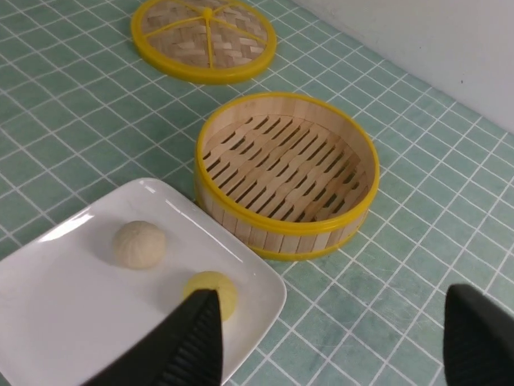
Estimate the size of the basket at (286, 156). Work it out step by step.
Real span ≈ 22.7 cm
Edge pixels: (212, 114), (358, 228)
Span in the image = √((358 - 212)² + (228 - 114)²) = 185 px
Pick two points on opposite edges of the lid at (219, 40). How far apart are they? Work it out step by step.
Real span ≈ 22.1 cm
Edge pixels: (132, 23), (275, 52)
Span in the image = √((275 - 132)² + (52 - 23)²) = 146 px
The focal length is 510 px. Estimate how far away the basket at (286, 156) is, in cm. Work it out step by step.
Depth = focal length · real span / span in the image = 510 · 22.7 / 185 = 62.6 cm
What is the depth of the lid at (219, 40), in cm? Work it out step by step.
Depth = focal length · real span / span in the image = 510 · 22.1 / 146 = 77.2 cm
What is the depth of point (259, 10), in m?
0.930
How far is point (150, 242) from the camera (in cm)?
52.4
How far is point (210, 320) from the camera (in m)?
0.105
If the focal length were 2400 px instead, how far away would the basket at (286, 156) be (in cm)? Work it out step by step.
Depth = focal length · real span / span in the image = 2400 · 22.7 / 185 = 294.5 cm
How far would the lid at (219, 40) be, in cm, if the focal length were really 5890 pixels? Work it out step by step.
Depth = focal length · real span / span in the image = 5890 · 22.1 / 146 = 891.6 cm
